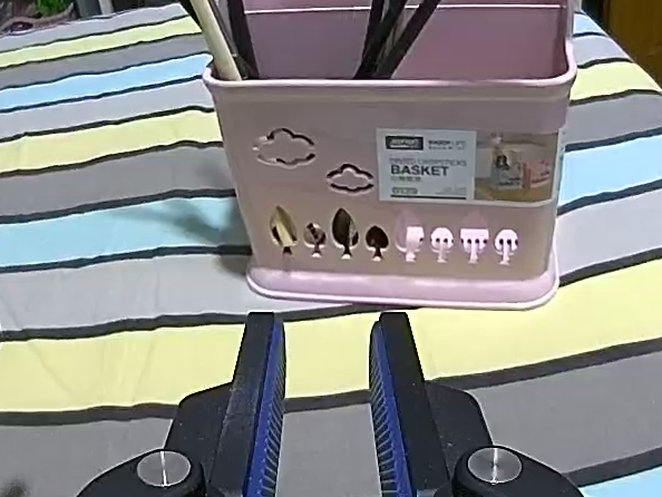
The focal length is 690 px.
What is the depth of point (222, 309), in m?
0.32
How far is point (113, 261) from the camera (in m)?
0.35
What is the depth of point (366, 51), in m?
0.29
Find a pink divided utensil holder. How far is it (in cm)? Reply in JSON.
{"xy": [415, 186], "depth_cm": 27.6}
